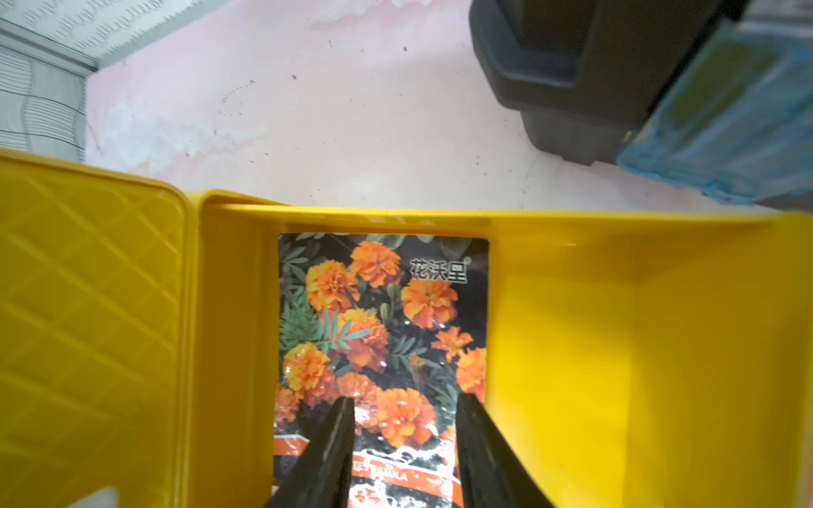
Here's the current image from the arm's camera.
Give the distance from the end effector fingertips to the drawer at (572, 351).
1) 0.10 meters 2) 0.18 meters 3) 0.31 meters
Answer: 1)
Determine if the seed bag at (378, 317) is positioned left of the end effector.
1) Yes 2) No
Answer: 1)
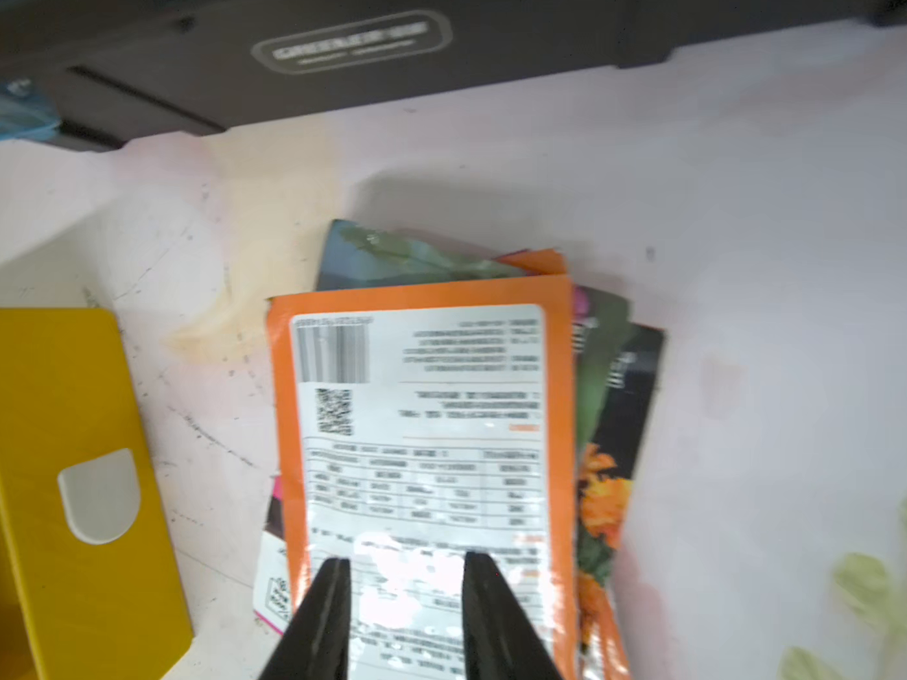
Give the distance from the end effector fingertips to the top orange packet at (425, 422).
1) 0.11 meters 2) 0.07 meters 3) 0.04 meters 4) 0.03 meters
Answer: 2)
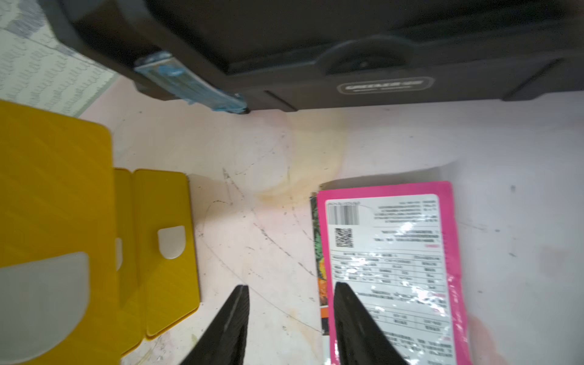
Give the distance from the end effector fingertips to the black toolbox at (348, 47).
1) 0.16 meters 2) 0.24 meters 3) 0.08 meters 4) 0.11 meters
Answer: 4)
